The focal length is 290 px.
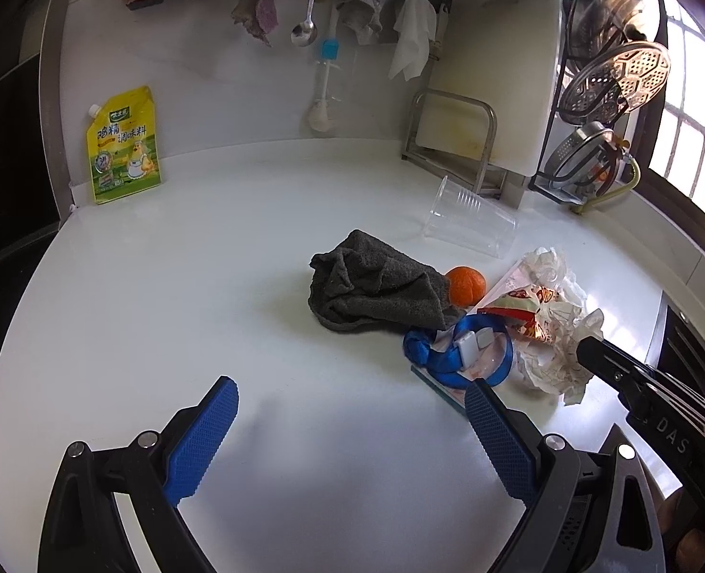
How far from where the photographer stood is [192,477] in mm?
63

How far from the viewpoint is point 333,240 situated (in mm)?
288

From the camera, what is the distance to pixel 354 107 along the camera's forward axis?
48.7 centimetres

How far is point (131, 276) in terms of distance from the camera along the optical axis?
0.212 m

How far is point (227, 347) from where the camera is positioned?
173 mm

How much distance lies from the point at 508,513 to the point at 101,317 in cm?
31.2

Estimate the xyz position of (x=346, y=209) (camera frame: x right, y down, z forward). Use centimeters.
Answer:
(-0.8, -9.4, 34.7)

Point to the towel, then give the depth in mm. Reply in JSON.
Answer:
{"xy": [376, 290], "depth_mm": 181}

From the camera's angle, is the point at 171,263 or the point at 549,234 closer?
the point at 171,263

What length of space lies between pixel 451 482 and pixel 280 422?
0.098 m

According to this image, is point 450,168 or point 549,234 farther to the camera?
point 450,168

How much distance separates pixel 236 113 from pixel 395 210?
0.320 meters

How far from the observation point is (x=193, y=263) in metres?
0.236

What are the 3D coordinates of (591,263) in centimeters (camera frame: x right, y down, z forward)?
(38.9, -4.2, 35.8)

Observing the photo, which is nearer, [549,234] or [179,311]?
[179,311]

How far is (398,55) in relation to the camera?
39.0 cm

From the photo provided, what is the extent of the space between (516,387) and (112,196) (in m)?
0.569

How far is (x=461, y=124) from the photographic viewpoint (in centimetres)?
43.8
